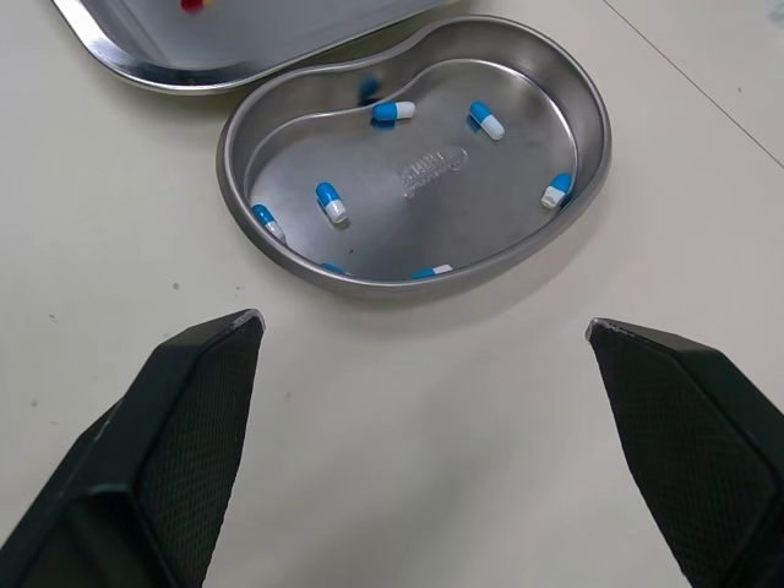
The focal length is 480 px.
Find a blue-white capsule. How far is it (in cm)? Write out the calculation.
Pixel: (483, 115)
Edges: (472, 103), (502, 136)
Span in the image = √((502 − 472)² + (136 − 103)²) = 45 px
True span ≈ 2.2 cm
Distance from the camera = focal length × true span ÷ span in the image = 480 × 2.2 ÷ 45 = 23.5 cm
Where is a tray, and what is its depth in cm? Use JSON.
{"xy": [436, 195], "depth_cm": 21.4}
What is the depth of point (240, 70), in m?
0.190
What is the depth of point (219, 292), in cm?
18.0
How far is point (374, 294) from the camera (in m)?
0.168
